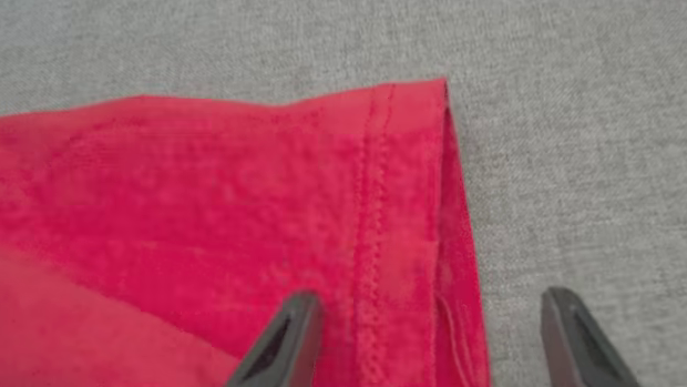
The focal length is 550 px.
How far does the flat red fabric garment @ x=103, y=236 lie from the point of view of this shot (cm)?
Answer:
The flat red fabric garment @ x=103, y=236 sits about 13.1 centimetres away.
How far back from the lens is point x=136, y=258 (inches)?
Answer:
That's 5.0 inches.
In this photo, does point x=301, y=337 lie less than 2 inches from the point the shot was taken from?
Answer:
No.
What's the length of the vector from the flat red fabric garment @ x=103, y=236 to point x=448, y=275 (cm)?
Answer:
My estimate is 7.8 centimetres.
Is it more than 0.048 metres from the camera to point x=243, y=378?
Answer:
Yes.
